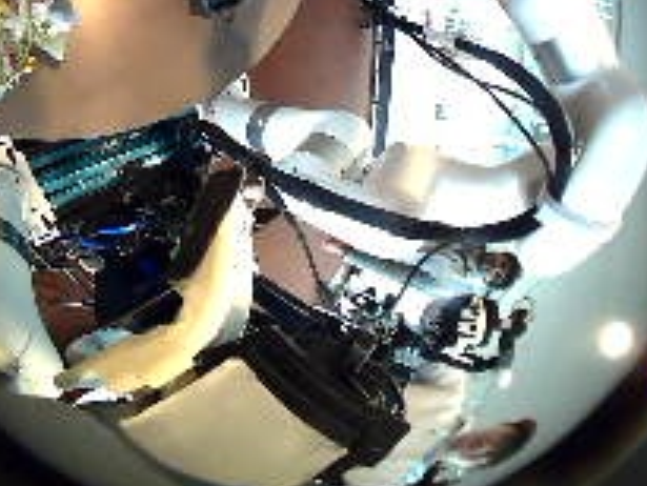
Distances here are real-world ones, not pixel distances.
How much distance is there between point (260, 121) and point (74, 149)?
0.313m

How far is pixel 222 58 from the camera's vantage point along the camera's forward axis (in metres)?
0.277

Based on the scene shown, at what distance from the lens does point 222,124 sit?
388 millimetres

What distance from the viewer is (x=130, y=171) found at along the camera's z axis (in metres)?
0.336

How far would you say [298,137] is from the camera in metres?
0.336

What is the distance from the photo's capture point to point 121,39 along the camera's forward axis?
0.148 metres

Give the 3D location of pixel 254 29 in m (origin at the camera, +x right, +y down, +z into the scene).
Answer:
(-0.119, -0.352, 0.284)

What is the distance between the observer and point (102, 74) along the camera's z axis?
0.532ft

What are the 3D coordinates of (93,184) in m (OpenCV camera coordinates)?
(-0.372, -0.040, 0.293)

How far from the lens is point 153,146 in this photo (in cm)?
34.5

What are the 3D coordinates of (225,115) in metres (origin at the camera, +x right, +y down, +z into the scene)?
(-0.183, -0.219, 0.375)

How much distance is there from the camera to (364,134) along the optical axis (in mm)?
331

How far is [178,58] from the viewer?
8.79 inches

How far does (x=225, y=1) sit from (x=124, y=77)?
17.5 centimetres

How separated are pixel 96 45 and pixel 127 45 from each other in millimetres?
43
